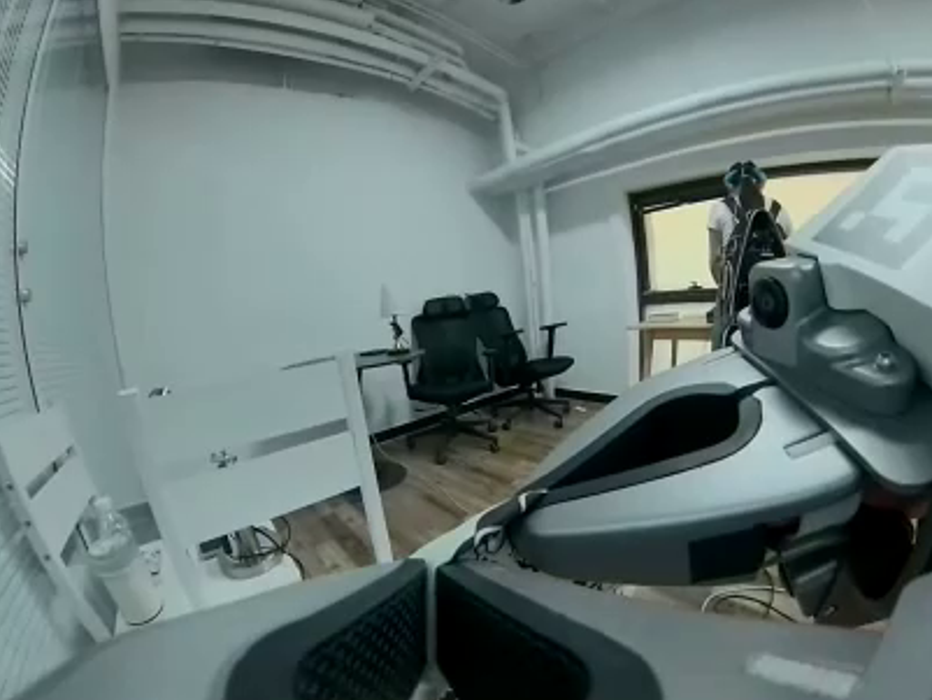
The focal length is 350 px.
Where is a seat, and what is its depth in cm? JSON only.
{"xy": [435, 373], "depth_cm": 268.4}
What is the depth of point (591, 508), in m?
0.10
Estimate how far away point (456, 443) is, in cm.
254.4
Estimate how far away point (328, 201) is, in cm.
219.8
